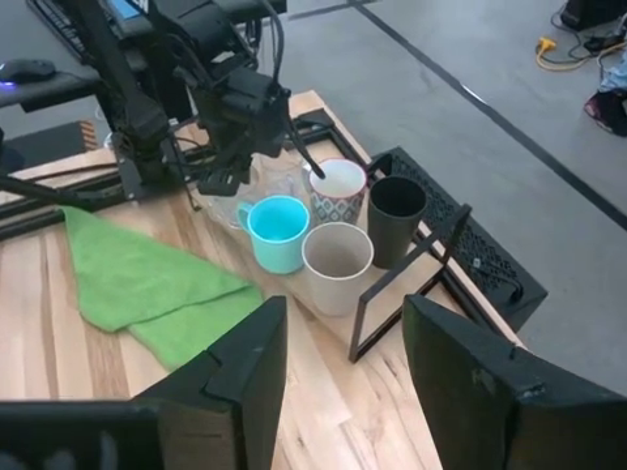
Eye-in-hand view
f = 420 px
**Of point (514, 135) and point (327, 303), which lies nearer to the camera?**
point (327, 303)

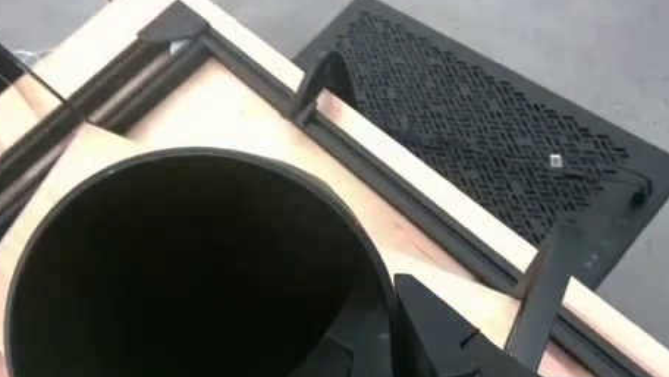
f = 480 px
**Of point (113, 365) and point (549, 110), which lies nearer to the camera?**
point (113, 365)

